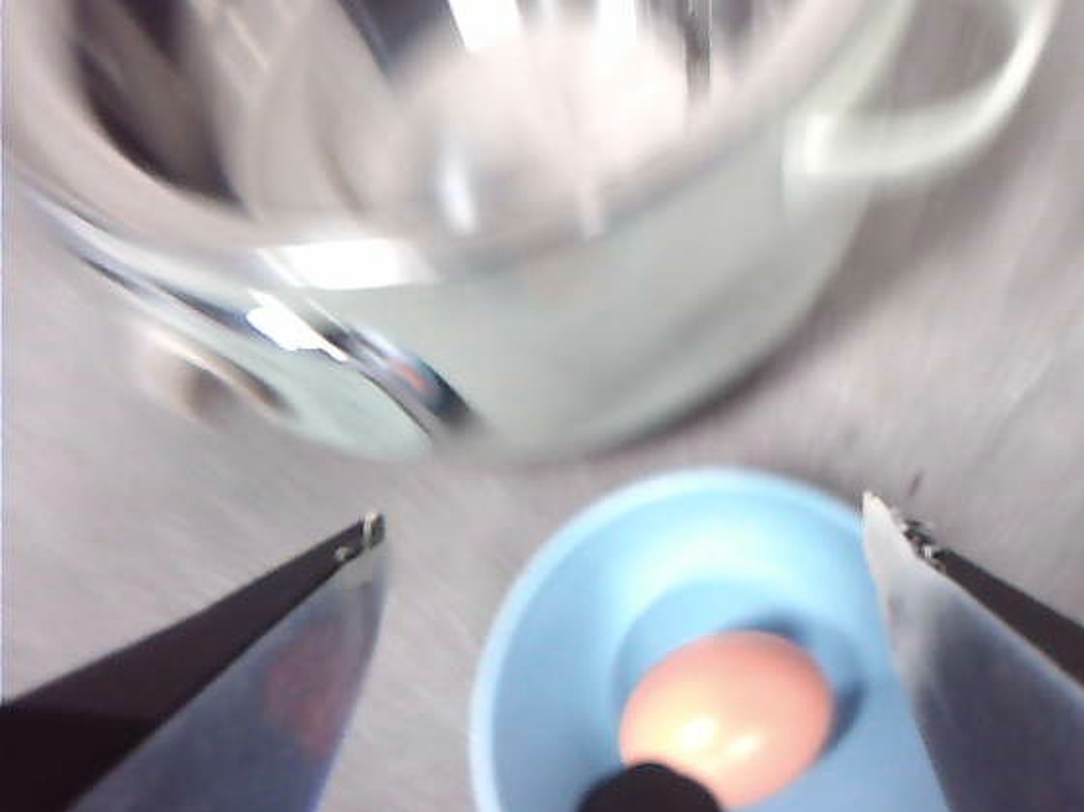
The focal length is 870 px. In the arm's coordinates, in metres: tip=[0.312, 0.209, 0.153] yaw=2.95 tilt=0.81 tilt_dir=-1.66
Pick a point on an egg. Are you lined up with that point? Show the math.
Egg: pixel (728, 706)
Going straight down, the gripper lands at: (674, 645)
Error right in the image: about 0.014 m
Error up in the image: about -0.017 m
Image right, in the arm's axes = (cos(yaw), sin(yaw)) = (cos(2.95), sin(2.95)) = (-0.982, 0.190)
Image up, in the arm's axes = (-sin(yaw), cos(yaw)) = (-0.190, -0.982)
Move = error right * image right + error up * image up = 0.014 * (-0.982, 0.190) + (-0.017) * (-0.190, -0.982) = (-0.011, 0.019) m
Goal = tip + move = (0.312, 0.209) + (-0.011, 0.019) = (0.301, 0.228) m
Distance to move = sqrt((-0.011)^2 + 0.019^2) = 0.022 m
Lined up (within 0.02 m)? 0.022 >= 0.02, so no
